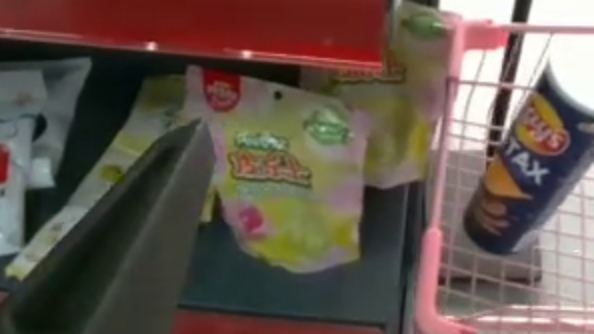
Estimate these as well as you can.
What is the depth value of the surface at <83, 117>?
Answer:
81.6 cm
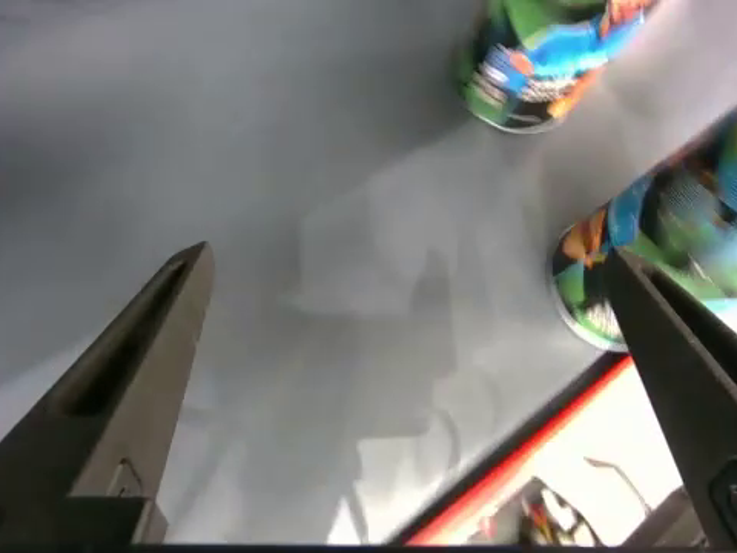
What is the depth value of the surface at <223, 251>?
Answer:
22.7 cm
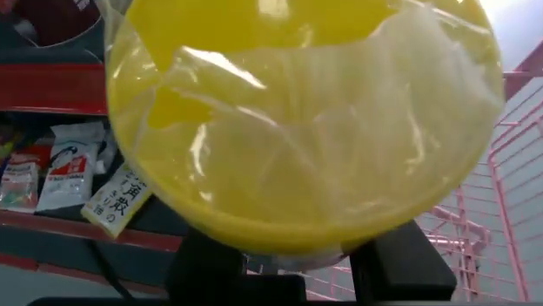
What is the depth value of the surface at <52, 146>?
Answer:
70.5 cm
